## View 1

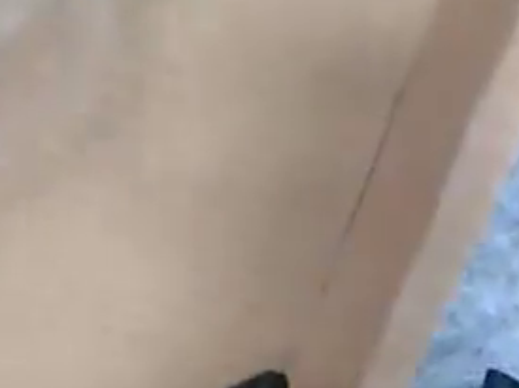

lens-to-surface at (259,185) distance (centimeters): 13.2
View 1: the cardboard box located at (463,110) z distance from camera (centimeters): 8.9
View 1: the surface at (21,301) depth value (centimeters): 14.8
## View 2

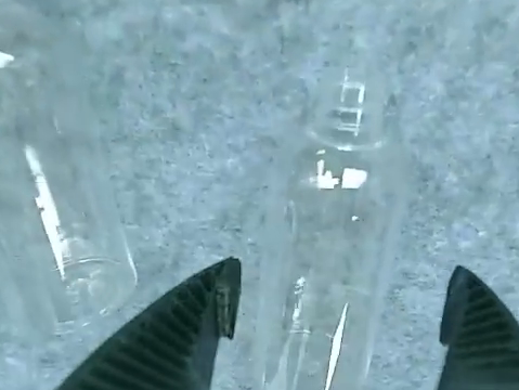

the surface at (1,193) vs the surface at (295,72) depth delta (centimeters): 3.0
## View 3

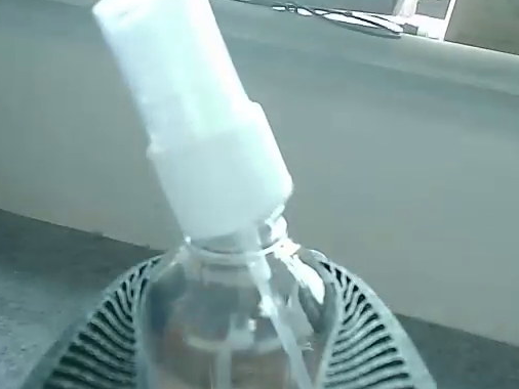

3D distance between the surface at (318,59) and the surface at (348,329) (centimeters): 36.3
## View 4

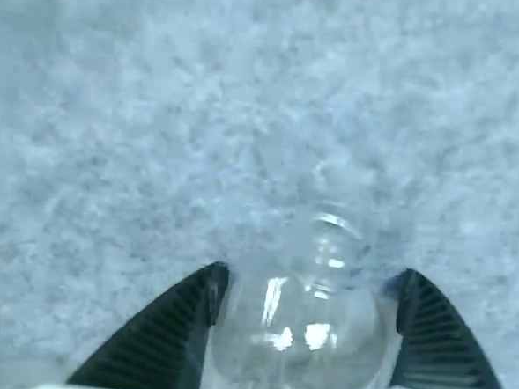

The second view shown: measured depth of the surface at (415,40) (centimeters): 14.4
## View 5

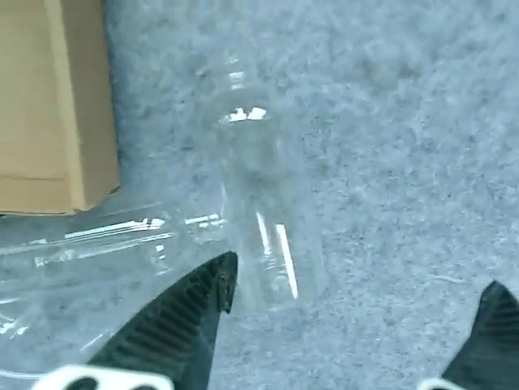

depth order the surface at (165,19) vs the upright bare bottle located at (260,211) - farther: upright bare bottle located at (260,211)
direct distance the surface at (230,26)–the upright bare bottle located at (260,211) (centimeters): 8.7
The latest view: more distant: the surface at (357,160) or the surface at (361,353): surface at (361,353)
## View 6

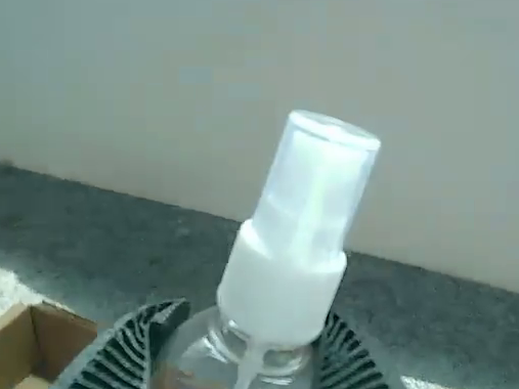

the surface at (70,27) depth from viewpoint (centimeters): 31.7
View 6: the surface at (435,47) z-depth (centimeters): 28.5
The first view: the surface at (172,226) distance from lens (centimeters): 13.7
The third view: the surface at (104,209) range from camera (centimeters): 50.7
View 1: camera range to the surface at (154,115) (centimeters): 13.0
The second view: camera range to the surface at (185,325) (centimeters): 10.3
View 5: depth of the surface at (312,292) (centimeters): 20.1
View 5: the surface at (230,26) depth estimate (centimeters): 16.2
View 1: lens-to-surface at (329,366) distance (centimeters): 11.8
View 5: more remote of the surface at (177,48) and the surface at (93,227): surface at (93,227)
